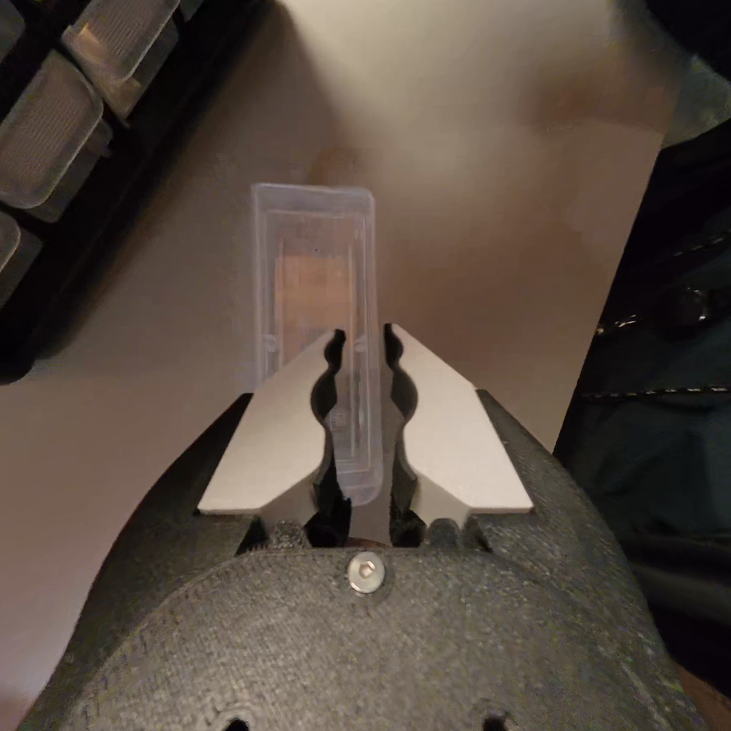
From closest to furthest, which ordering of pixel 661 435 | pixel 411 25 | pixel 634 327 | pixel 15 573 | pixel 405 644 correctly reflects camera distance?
pixel 405 644 < pixel 15 573 < pixel 411 25 < pixel 661 435 < pixel 634 327

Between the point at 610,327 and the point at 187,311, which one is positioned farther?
the point at 610,327

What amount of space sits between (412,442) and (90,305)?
0.607 ft

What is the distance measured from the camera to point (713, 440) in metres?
0.195

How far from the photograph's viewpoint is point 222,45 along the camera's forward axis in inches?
6.44

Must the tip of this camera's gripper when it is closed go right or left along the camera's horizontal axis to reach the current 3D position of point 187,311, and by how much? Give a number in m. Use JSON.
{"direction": "left", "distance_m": 0.099}

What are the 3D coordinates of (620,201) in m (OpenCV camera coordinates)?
(0.185, -0.119, 0.222)

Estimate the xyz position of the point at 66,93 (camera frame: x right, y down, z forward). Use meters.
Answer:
(-0.113, -0.103, 0.116)

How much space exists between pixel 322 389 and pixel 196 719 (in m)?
0.074

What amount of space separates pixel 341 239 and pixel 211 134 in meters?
0.094

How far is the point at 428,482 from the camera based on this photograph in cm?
6.9

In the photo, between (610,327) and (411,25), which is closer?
(411,25)

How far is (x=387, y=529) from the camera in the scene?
0.184m

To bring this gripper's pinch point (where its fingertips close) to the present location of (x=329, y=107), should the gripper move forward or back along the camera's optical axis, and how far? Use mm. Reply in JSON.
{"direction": "forward", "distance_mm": 35}

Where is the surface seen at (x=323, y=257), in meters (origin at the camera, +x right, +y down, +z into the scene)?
(-0.024, -0.063, 0.178)

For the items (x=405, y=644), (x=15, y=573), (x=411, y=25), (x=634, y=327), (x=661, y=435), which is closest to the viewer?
(x=405, y=644)

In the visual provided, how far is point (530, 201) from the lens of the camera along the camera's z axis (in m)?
0.210

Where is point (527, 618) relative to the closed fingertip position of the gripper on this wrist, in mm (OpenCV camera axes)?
(24, 53, -107)

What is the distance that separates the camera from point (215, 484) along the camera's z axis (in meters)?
0.068

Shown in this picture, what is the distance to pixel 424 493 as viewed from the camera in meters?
0.071

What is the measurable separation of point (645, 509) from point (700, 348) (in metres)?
0.121

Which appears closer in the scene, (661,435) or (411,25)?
(411,25)

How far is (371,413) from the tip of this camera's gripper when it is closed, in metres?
0.053

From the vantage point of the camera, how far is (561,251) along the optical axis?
0.697 feet

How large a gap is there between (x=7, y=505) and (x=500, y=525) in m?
0.226

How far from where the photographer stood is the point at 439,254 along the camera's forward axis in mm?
197

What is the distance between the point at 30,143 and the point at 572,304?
28.7cm
